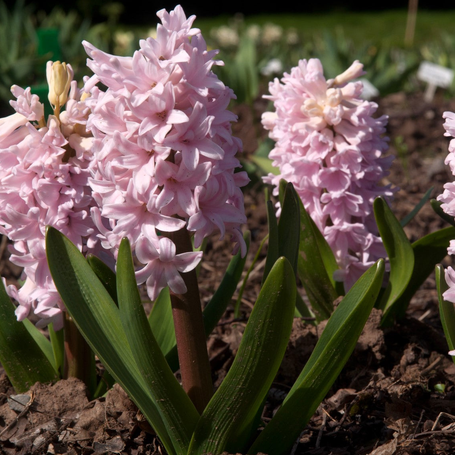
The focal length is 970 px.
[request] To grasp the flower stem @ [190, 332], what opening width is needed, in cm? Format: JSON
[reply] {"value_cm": 1.4}
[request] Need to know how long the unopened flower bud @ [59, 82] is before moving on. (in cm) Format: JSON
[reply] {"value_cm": 2.6}
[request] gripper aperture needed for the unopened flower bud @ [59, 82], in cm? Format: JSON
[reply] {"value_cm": 1.2}
